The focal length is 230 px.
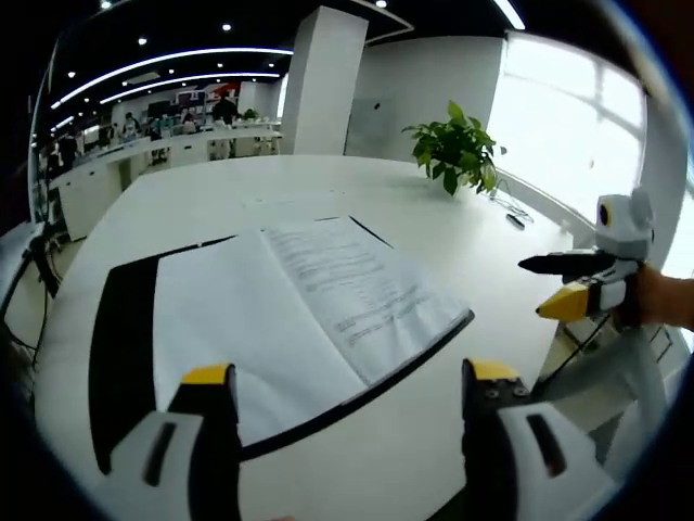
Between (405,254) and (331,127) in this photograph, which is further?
(331,127)

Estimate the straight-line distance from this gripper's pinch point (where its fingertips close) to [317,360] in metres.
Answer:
0.09

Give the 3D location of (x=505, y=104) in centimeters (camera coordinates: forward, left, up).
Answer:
(155.7, -165.9, 164.4)

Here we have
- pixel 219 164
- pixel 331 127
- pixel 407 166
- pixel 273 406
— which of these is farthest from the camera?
pixel 331 127

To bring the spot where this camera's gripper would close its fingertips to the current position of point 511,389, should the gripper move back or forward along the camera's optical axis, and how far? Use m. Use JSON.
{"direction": "back", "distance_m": 0.051}

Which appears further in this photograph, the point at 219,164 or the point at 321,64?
the point at 321,64

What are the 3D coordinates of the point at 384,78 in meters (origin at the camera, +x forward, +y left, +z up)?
(2.673, -0.542, 2.795)

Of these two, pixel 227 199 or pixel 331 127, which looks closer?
pixel 227 199

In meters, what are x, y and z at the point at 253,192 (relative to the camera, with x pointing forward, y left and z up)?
(0.533, 0.247, 0.173)

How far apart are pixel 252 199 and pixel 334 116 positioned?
2684 millimetres

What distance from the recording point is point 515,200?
4.358 feet

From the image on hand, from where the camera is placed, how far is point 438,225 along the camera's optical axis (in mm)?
539

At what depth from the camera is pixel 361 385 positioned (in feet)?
0.59

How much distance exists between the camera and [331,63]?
203.2cm

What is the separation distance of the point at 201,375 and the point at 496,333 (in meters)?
0.33

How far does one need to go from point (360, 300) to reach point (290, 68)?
134.42 inches

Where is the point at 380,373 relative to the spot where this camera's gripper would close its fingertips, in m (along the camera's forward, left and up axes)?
(0.075, -0.025, -0.046)

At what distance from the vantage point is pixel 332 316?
0.792ft

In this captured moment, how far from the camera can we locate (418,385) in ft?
0.63

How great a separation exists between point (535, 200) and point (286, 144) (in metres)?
2.95

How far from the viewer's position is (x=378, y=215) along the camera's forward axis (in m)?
0.52

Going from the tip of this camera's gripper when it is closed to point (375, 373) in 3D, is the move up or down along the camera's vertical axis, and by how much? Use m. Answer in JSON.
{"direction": "down", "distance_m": 0.046}

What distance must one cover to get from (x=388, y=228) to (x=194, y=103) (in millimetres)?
5131

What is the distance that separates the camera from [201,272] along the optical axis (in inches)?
10.47

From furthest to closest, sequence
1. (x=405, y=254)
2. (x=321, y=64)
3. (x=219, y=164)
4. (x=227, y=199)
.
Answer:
1. (x=321, y=64)
2. (x=219, y=164)
3. (x=227, y=199)
4. (x=405, y=254)

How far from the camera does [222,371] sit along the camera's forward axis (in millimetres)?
84

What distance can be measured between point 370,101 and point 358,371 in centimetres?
379.3
